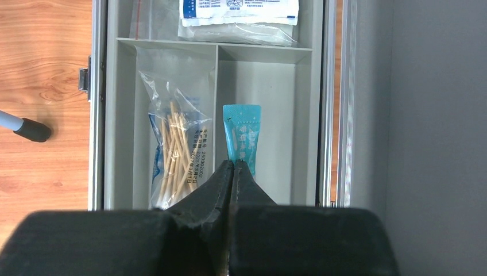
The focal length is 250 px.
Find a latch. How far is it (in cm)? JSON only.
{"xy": [83, 73], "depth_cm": 15.4}
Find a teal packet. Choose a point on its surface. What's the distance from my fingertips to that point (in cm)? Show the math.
Where the fingertips would meet: pixel (231, 166), depth ≈ 14.9 cm
Teal packet: pixel (240, 114), depth ≈ 14.0 cm
Forward = object depth − fingertip depth = 14.0 − 14.9 = -0.9 cm
Right of the fingertips ≈ 0.6 cm
Down from the fingertips ≈ -3.0 cm
Total distance = √(forward² + right² + down²) = √((-0.9)² + 0.6² + (-3.0)²) = 3.2 cm
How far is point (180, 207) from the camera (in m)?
0.081
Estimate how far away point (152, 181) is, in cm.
18.2
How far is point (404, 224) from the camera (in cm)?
15.7
